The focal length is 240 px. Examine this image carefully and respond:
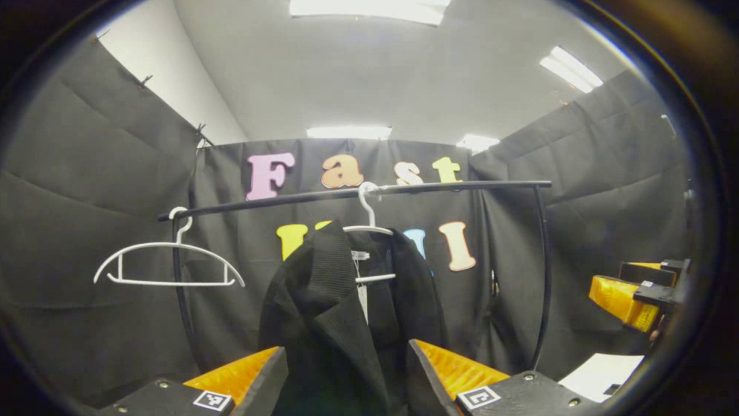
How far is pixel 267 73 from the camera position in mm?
2109

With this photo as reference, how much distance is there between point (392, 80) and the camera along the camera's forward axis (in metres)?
2.322

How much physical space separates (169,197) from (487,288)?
68.73 inches

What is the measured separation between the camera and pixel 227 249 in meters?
1.024

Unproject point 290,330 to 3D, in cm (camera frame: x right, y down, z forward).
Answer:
(-9.5, 17.2, 24.4)

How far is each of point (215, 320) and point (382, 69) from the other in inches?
111.40

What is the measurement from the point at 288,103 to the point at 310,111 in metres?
0.340

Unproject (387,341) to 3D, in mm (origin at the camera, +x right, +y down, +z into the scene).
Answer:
(41, 283, 381)

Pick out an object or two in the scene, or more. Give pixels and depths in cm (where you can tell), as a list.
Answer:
- white hanger (372, 227)
- black jacket (333, 343): 24.0 cm
- black rail (352, 191): 46.3 cm

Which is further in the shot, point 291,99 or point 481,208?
point 291,99

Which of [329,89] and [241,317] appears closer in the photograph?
[241,317]

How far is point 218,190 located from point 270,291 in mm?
1238

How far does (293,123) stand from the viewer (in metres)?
3.058

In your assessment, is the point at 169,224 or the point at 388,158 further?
the point at 388,158

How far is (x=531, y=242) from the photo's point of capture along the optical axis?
3.436ft

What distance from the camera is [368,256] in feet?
1.431

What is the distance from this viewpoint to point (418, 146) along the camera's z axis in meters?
1.478

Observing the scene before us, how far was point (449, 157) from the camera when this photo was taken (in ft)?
4.681
